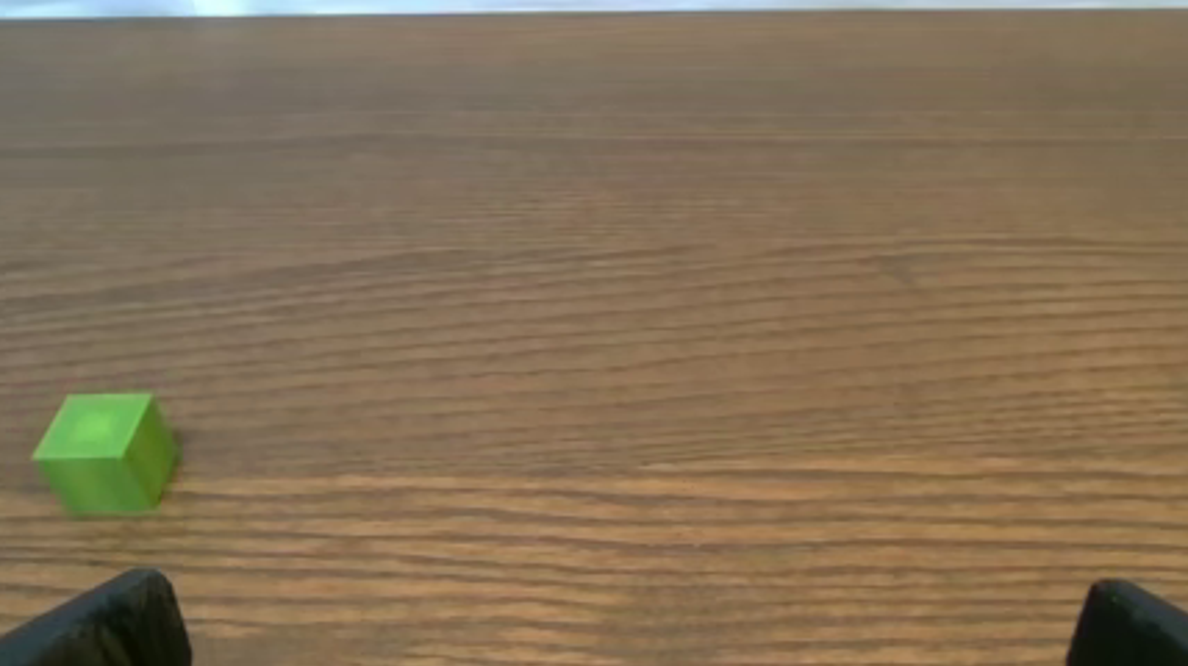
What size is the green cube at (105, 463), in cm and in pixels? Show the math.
True size: about 3.7 cm
Opposite edges: (105, 395), (105, 514)
Apparent size = 514 - 395 = 119 px
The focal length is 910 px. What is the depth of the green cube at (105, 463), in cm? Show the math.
Distance = focal length * true size / apparent size = 910 * 3.7 / 119 = 28.3 cm
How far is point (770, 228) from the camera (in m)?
0.40
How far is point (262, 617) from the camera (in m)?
0.25
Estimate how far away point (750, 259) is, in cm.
37.9
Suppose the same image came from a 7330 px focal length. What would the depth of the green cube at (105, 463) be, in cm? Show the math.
Distance = focal length * true size / apparent size = 7330 * 3.7 / 119 = 227.9 cm
